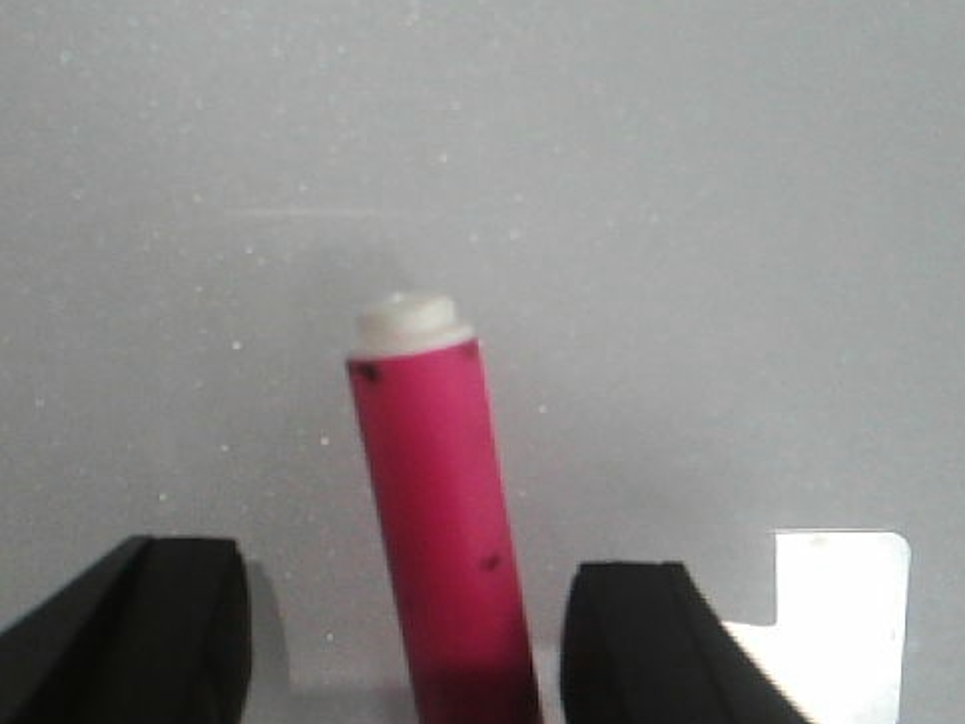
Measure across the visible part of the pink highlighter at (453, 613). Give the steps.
Physical size ≈ 1.4 cm
Edges: (401, 623), (521, 602)
Size in pixels = √((521 - 401)² + (623 - 602)²) = 122 px
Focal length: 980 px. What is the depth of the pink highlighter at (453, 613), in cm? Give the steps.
Distance = focal length × physical size / size in pixels = 980 × 1.4 / 122 = 11.2 cm
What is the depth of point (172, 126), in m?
0.119
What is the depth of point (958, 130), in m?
0.122
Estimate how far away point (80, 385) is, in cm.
12.2
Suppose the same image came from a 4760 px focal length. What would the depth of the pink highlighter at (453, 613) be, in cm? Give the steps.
Distance = focal length × physical size / size in pixels = 4760 × 1.4 / 122 = 54.6 cm
